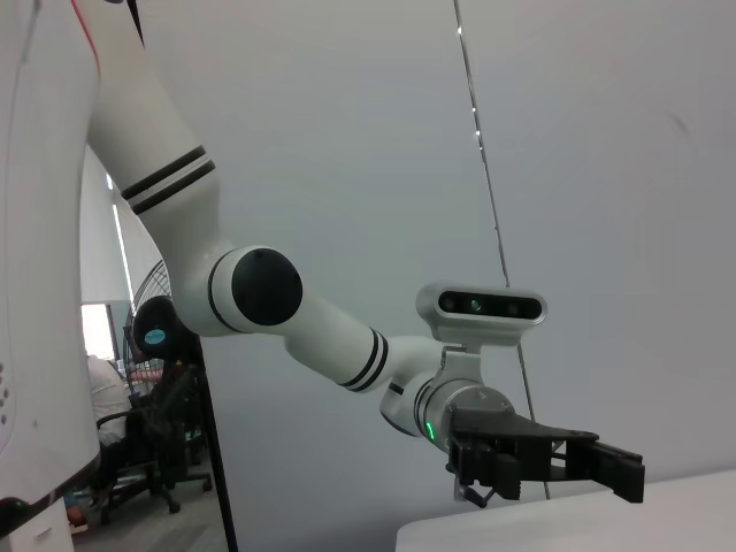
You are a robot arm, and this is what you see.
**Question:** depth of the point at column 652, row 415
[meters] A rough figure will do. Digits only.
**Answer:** 0.80

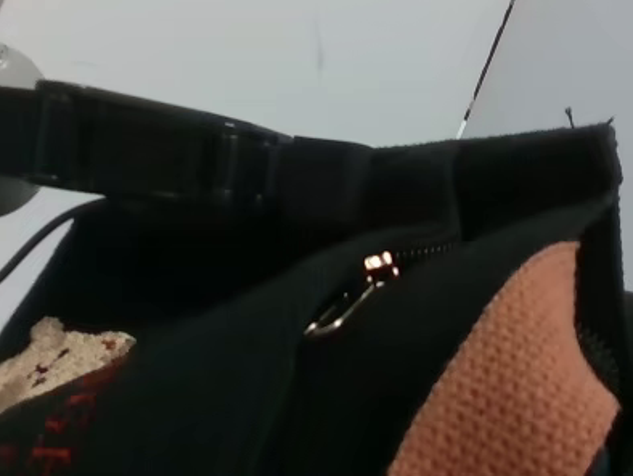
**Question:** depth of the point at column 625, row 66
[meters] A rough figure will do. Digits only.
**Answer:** 0.71

